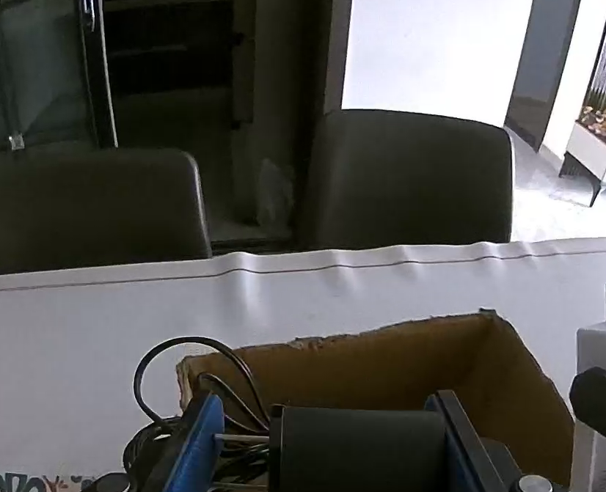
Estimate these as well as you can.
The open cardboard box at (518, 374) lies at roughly 0.29 m from the camera.
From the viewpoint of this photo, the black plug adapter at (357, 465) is 0.09 m away.
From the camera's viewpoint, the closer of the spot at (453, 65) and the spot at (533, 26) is the spot at (453, 65).
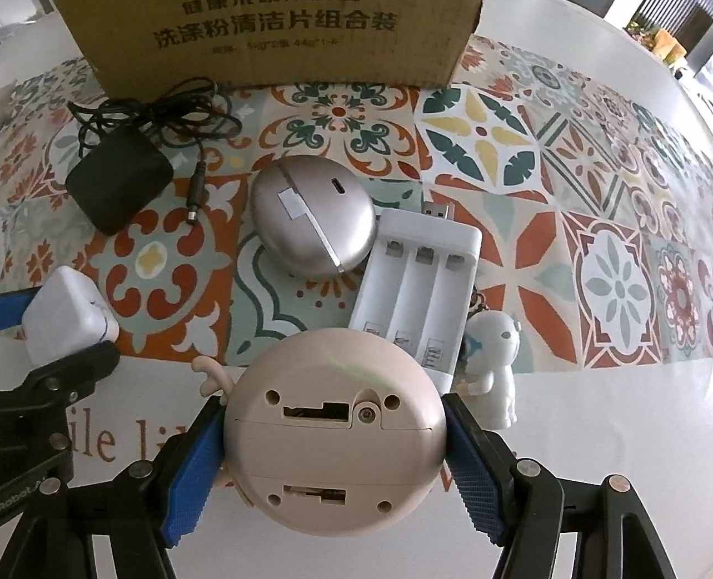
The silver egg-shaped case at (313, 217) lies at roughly 0.13 m from the camera.
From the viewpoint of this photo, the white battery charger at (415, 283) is 0.15 m away.
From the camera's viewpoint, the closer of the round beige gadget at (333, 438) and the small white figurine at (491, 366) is the round beige gadget.
